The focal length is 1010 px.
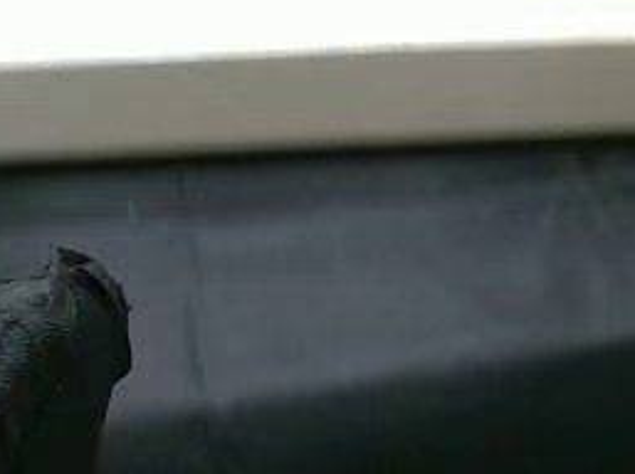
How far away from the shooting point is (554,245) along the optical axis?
27.5 centimetres

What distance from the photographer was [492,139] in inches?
12.93

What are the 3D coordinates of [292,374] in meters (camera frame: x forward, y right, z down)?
(0.241, -0.006, 0.033)

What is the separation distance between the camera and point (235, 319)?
0.846 ft

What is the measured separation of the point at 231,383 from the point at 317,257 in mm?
52

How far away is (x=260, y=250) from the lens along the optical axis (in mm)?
281

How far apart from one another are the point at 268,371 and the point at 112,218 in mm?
84

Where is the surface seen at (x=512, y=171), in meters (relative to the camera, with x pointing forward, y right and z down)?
(0.309, 0.061, -0.020)

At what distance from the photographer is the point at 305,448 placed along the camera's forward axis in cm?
23.8

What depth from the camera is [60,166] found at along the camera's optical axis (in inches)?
12.95

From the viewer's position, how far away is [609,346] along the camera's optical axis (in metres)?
0.24

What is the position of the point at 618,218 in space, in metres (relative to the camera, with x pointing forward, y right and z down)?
(0.284, 0.087, -0.005)

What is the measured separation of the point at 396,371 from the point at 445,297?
0.097 ft

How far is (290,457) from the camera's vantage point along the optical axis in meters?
0.24

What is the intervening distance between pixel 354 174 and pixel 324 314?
0.224 ft

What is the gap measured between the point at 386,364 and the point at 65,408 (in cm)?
16.3

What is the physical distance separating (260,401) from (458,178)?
107 mm

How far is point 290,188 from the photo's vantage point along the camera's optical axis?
307mm
